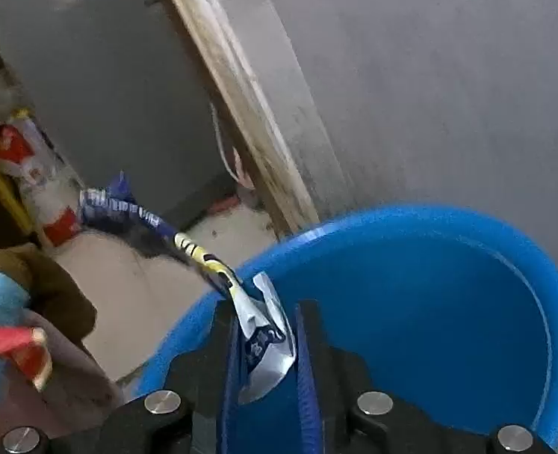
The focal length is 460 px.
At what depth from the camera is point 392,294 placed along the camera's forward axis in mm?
359

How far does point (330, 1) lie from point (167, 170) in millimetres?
730

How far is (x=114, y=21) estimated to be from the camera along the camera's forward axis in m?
1.005

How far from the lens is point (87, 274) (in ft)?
4.512

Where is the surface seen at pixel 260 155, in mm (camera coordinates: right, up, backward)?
(-38, 145, -924)

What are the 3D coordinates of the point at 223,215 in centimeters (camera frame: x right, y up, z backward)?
(-15.6, 3.1, -129.4)

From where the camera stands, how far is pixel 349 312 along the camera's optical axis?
381 millimetres

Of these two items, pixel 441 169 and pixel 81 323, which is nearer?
pixel 81 323

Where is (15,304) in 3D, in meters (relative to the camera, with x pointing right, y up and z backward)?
(-0.192, -0.060, -0.295)

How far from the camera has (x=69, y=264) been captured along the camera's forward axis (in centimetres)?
147.0

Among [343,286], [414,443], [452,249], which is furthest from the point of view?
[343,286]

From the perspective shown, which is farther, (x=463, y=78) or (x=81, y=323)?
(x=463, y=78)

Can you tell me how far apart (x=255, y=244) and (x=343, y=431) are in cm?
106.0

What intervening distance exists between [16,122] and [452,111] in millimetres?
1522

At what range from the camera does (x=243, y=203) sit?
128.9 centimetres

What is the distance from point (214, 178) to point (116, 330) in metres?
0.502

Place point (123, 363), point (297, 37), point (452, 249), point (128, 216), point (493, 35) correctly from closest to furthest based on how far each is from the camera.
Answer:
point (128, 216) → point (452, 249) → point (493, 35) → point (297, 37) → point (123, 363)

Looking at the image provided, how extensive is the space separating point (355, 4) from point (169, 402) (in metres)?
0.628

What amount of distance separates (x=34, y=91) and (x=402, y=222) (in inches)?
39.01

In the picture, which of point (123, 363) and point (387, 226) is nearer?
point (387, 226)

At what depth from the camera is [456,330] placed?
336 mm

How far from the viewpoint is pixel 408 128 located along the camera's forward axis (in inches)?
26.54

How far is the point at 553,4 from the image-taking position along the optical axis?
0.333 meters
